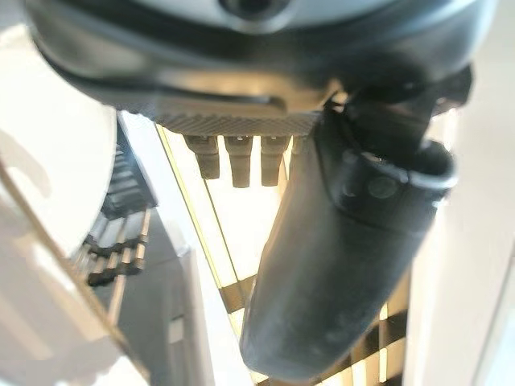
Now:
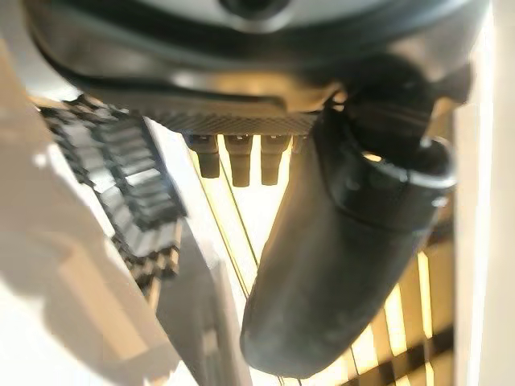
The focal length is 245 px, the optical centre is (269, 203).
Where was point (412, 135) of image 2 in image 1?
on the gripper
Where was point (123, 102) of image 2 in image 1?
on the gripper
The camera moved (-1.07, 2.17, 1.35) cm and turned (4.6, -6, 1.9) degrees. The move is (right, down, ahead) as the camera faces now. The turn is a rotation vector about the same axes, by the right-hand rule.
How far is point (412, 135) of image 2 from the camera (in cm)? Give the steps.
In image 1: it moves with the camera, so can't triangulate
Estimated depth ~ 5.2 cm
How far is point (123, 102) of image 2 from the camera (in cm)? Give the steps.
In image 1: it moves with the camera, so can't triangulate
Estimated depth ~ 6.0 cm
